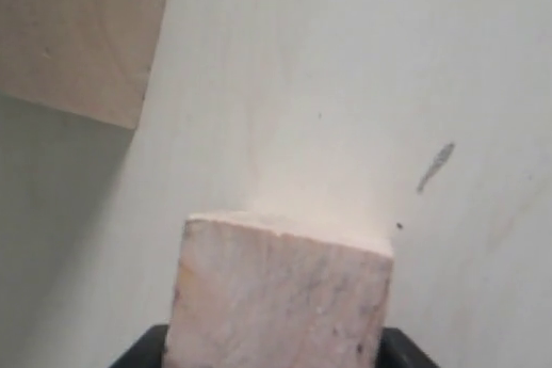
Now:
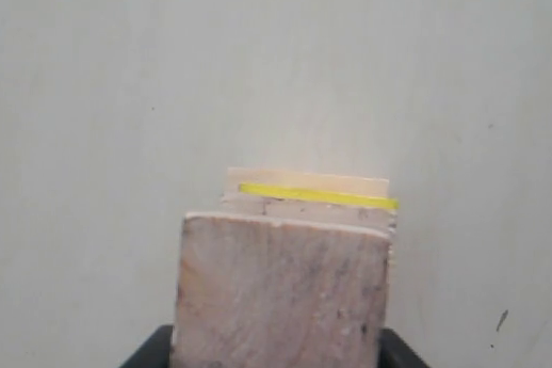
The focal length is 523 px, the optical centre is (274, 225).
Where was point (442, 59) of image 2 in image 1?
out of view
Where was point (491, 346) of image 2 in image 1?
[398, 226]
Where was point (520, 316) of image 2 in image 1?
[481, 162]
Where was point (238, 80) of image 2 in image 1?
out of view
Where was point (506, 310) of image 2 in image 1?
[450, 145]
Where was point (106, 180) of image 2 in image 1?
out of view
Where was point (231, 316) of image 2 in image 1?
moved
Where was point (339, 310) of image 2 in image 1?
moved
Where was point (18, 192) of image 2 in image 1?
out of view
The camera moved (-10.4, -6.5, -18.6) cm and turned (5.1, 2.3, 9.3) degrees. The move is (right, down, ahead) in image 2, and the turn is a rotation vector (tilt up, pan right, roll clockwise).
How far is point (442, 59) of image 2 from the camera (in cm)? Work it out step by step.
Match in image 1: out of view, so can't triangulate
Depth by eye ≈ 32.3 cm
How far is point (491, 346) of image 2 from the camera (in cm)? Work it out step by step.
Match in image 1: (398, 226)
Lens distortion: small
Without the rotation = (398, 226) rotated by (-5.1, -2.3, -9.3) degrees = (379, 254)
Disparity in x = 379 - 491 = -112 px
Pixels from centre = 379 - 274 = 105 px
Depth = (focal length × move right - pixels from centre × move ahead) / disparity = (523 × (-10.4) - 105 × (-18.6)) / (-112) = (-5439.2 - (-1953)) / (-112) = -3486.2 / (-112) = 31.1 cm
